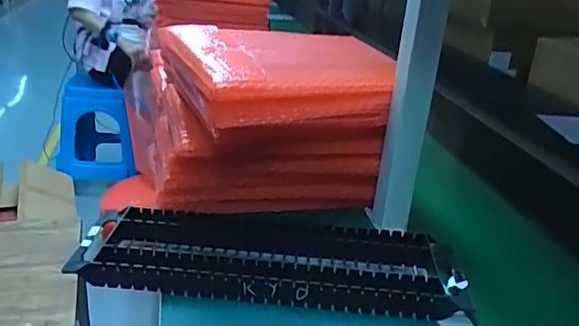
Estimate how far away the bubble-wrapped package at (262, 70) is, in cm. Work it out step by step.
Opposite edges: (171, 67), (395, 67)
Real size ≈ 32.4 cm
Size in pixels = 395 - 171 = 224 px
Focal length ≈ 550 px
Depth = focal length × real size / size in pixels = 550 × 32.4 / 224 = 79.6 cm
